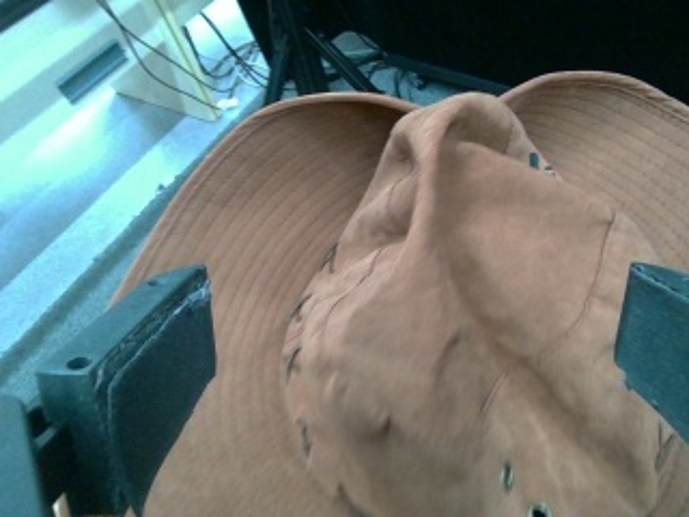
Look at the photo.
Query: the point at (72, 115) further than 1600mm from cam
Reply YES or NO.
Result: NO
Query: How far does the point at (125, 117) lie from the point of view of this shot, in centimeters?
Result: 175.7cm
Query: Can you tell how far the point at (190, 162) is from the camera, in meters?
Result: 1.531m
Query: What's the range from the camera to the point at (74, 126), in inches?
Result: 70.8in
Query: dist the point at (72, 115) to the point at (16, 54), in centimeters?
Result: 18.5cm
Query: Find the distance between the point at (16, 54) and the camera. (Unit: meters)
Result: 1.113m
